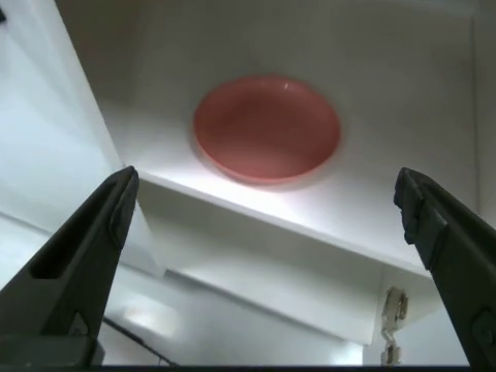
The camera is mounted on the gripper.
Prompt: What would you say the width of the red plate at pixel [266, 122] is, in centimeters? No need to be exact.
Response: 16 cm wide.

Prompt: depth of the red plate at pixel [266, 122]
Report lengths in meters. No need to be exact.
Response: It's 0.38 m away.

